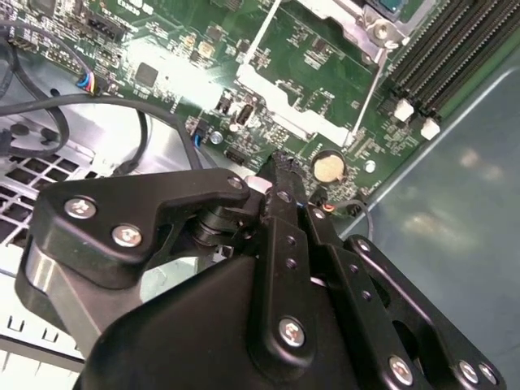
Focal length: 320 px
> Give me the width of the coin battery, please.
roughly 2.2 cm
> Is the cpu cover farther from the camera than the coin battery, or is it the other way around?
the coin battery
